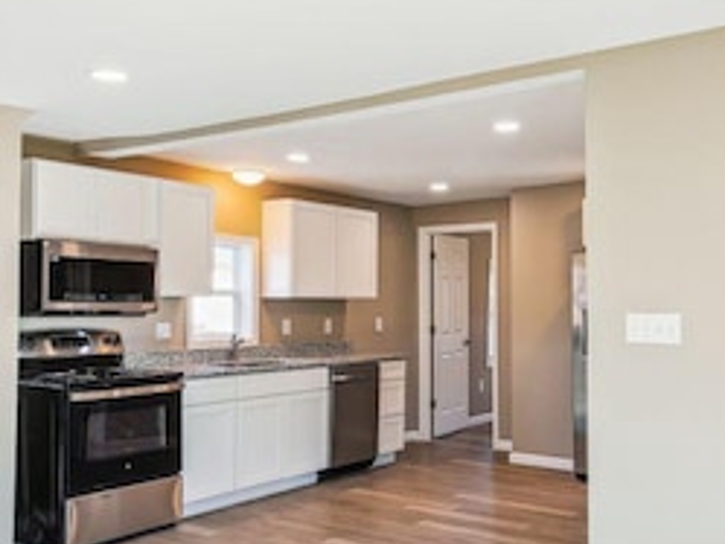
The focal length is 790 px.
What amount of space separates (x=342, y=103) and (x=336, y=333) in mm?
3498

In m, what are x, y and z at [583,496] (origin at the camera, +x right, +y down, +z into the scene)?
(1.57, 1.59, 5.35)

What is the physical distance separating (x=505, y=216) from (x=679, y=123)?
4.61m

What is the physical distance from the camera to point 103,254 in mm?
4784

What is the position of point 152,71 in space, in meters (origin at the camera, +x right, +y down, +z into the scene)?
(-0.87, -0.83, 3.53)

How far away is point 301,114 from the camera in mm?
4126

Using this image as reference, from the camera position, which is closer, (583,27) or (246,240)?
(583,27)

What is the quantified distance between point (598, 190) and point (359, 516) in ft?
9.29

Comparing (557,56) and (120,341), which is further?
(120,341)

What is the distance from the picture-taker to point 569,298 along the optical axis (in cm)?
635

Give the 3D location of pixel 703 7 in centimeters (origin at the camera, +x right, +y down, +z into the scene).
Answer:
(112, -85, 259)

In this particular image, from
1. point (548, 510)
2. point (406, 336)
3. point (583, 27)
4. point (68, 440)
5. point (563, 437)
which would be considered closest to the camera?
point (583, 27)

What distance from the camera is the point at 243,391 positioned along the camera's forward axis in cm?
530

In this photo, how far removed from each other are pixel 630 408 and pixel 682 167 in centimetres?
90

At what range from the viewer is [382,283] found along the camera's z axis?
7604mm

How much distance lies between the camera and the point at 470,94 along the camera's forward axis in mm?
3467

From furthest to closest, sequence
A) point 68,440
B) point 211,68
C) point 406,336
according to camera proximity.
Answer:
1. point 406,336
2. point 68,440
3. point 211,68

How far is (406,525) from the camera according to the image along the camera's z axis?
4.69m

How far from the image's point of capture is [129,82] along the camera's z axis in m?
3.72

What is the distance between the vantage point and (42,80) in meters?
3.63

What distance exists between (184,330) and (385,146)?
2.04m

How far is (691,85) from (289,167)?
3462 mm

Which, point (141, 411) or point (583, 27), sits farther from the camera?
point (141, 411)
